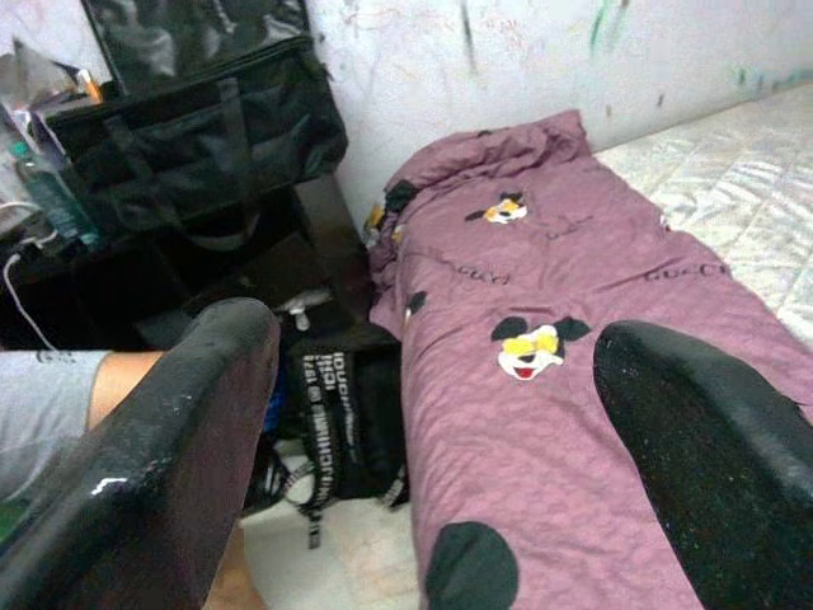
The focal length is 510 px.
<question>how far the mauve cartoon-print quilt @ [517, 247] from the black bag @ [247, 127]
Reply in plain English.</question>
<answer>Estimated: 0.512 m.</answer>
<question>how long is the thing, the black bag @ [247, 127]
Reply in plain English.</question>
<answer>I'd say 0.481 m.</answer>
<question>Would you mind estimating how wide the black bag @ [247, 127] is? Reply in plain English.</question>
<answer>About 0.284 m.</answer>
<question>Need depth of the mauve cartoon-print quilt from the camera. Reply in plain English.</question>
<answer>It's 0.926 m away.</answer>
